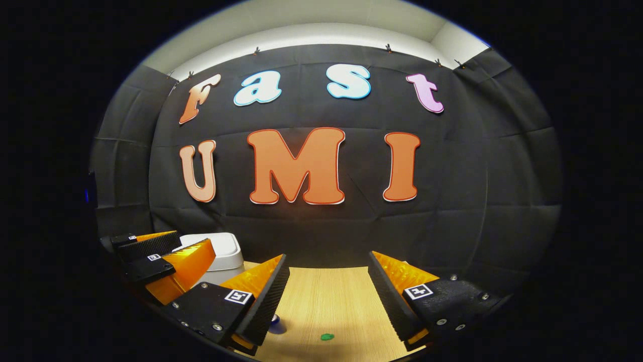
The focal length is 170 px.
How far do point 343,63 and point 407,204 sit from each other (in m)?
0.83

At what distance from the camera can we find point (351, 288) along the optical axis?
48.3 centimetres

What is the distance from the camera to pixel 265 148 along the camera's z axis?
594mm

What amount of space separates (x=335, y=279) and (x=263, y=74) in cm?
112.7

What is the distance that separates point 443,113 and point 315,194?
80.0 cm

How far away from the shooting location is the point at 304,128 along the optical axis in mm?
596

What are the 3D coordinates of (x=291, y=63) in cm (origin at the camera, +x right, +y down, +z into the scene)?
(-15.5, -69.7, 58.6)

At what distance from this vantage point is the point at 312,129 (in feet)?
1.95

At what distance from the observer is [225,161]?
1.997ft

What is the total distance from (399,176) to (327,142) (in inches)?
12.78

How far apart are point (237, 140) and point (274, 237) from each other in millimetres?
497

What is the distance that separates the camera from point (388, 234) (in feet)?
2.02

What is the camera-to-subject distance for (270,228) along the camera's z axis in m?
0.63

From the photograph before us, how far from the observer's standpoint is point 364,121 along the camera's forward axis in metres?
0.59

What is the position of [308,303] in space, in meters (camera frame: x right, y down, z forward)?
(-0.046, 0.458, 0.410)

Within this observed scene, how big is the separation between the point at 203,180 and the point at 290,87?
0.62 meters

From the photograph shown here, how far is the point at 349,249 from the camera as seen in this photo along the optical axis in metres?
0.63

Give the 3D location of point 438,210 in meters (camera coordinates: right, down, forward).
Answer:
(0.542, 0.134, 0.602)
